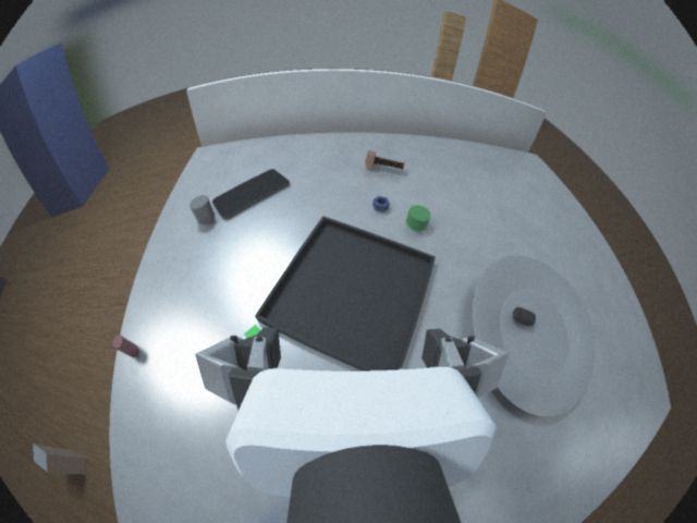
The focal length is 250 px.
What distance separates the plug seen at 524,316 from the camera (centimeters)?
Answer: Depth: 29.7 cm.
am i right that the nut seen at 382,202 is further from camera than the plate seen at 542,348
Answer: yes
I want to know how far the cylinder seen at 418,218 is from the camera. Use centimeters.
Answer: 39.1 cm or so.
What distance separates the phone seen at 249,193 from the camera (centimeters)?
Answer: Around 43.0 cm.
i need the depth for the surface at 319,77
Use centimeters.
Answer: It's 51.4 cm away.
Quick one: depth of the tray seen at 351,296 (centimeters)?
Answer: About 32.7 cm from the camera.
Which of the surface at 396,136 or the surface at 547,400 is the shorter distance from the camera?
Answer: The surface at 547,400 is nearer.
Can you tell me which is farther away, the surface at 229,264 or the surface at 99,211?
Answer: The surface at 99,211 is deeper.
